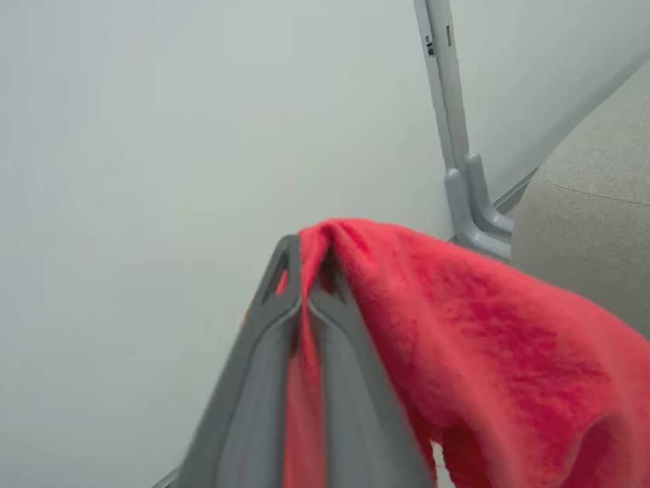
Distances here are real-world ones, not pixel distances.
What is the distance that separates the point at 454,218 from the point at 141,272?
0.64m

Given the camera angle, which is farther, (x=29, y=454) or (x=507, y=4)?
(x=507, y=4)

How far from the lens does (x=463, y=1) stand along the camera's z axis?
2.159 ft

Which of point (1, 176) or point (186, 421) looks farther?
point (186, 421)

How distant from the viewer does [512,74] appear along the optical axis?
2.609ft

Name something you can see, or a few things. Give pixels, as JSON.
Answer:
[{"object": "red garment", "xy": [492, 363]}]

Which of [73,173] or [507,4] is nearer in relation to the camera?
[73,173]

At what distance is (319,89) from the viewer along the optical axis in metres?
0.55

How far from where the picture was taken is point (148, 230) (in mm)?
471

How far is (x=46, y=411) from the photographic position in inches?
18.40

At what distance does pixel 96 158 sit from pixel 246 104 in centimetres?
20.4

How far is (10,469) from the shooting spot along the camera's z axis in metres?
0.46

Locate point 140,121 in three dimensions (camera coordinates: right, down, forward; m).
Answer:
(-0.220, -0.147, 0.422)

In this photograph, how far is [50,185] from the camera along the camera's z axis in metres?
0.39

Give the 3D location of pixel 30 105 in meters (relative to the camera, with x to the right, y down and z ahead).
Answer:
(-0.306, -0.144, 0.350)

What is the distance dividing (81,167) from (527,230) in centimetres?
58.7

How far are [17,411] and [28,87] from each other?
0.40m

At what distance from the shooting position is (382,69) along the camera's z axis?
610 millimetres
